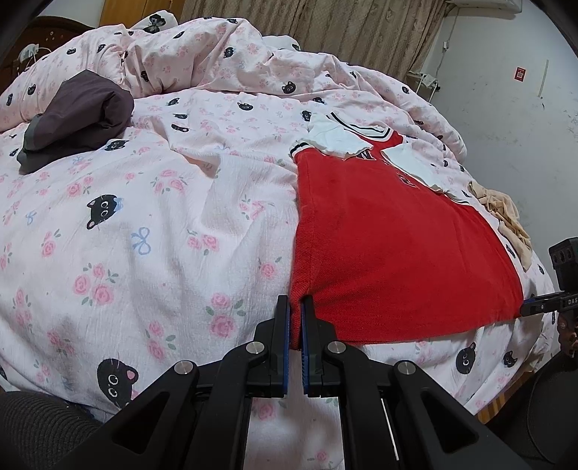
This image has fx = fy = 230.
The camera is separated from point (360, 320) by 11.9 cm.
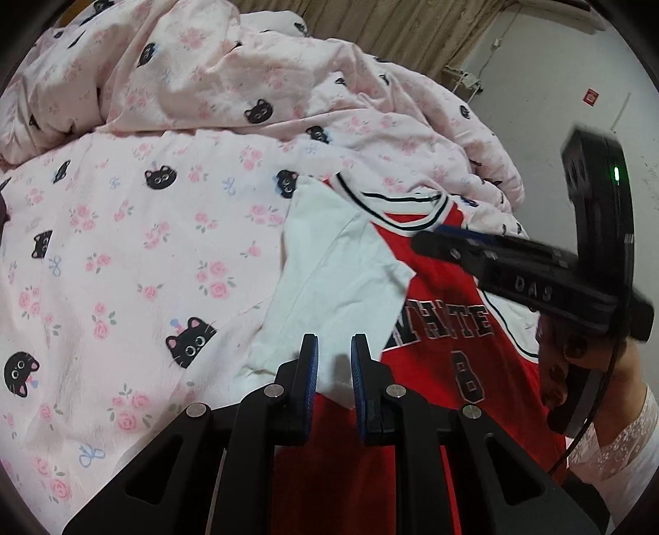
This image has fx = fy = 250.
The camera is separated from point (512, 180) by 46.7 cm.
